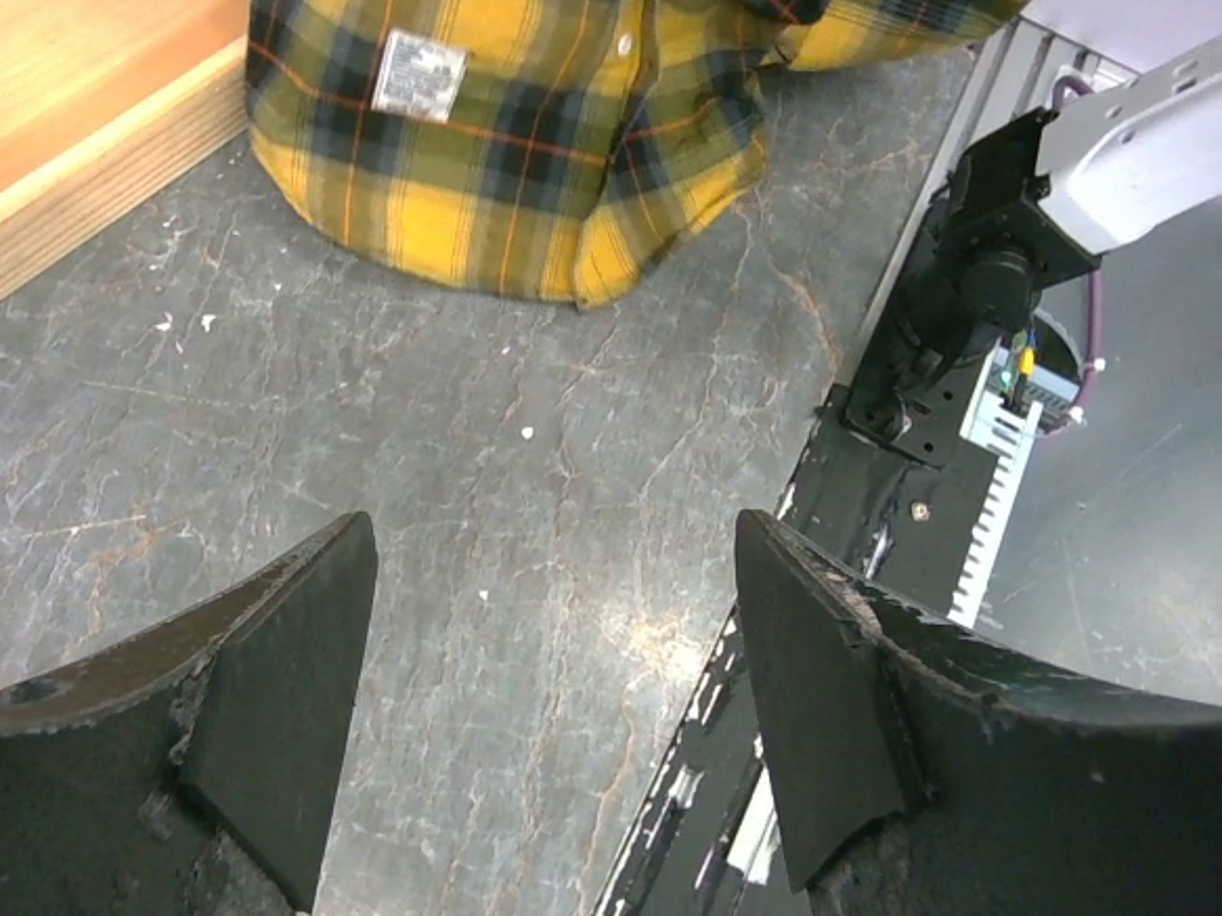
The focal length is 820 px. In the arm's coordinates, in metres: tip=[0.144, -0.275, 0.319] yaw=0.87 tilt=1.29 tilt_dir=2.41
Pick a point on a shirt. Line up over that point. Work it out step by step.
Shirt: at (506, 107)
Spot straight below the gripper: (497, 693)
Error right in the picture ≈ -0.006 m
Error up in the picture ≈ 0.306 m
Picture right, in the arm's axes = (cos(yaw), sin(yaw)) = (cos(0.87), sin(0.87)) = (0.645, 0.764)
Picture up, in the arm's axes = (-sin(yaw), cos(yaw)) = (-0.764, 0.645)
Move = error right × picture right + error up × picture up = -0.006 × (0.645, 0.764) + 0.306 × (-0.764, 0.645) = (-0.238, 0.193) m
Target = tip + move = (0.144, -0.275) + (-0.238, 0.193) = (-0.094, -0.082) m
Length of the move = √((-0.238)² + 0.193²) = 0.306 m
Lined up before the move (within 0.02 m)? 0.306 ≥ 0.02, so no
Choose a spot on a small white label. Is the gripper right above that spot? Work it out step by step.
Small white label: at (418, 82)
Spot straight below the gripper: (497, 693)
Error right in the picture ≈ -0.055 m
Error up in the picture ≈ 0.308 m
Picture right, in the arm's axes = (cos(yaw), sin(yaw)) = (cos(0.87), sin(0.87)) = (0.645, 0.764)
Picture up, in the arm's axes = (-sin(yaw), cos(yaw)) = (-0.764, 0.645)
Move = error right × picture right + error up × picture up = -0.055 × (0.645, 0.764) + 0.308 × (-0.764, 0.645) = (-0.271, 0.157) m
Target = tip + move = (0.144, -0.275) + (-0.271, 0.157) = (-0.127, -0.118) m
Length of the move = √((-0.271)² + 0.157²) = 0.313 m
Lined up (within 0.02 m)? 0.313 ≥ 0.02, so no
